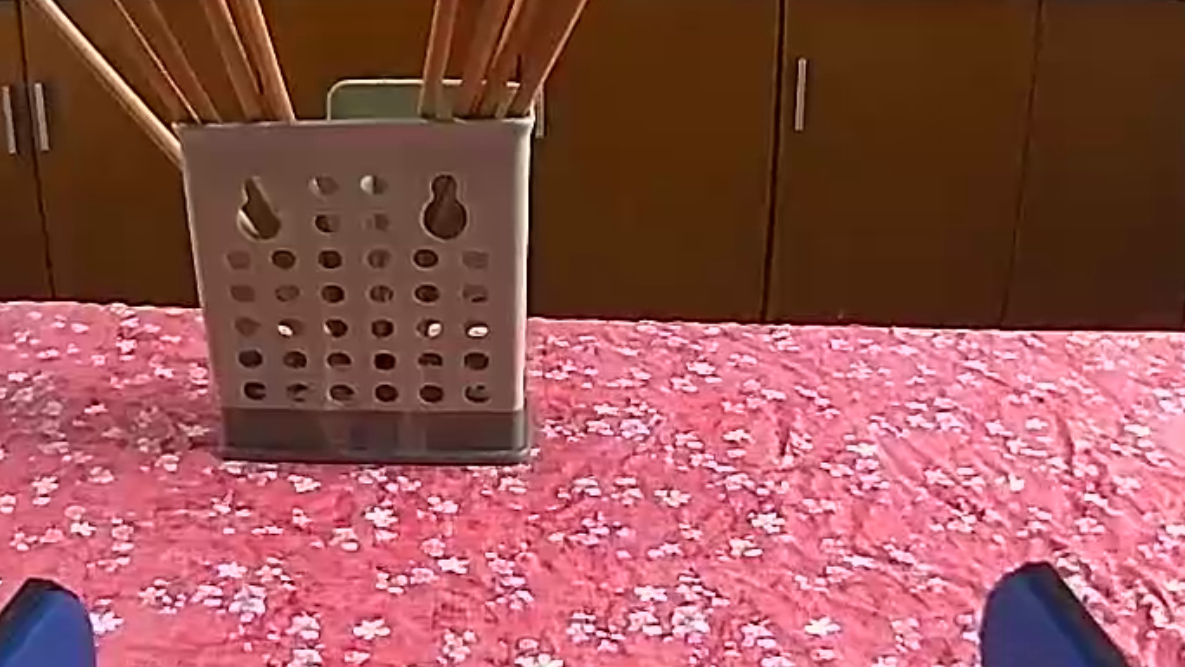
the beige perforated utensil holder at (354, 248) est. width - 12.5 centimeters
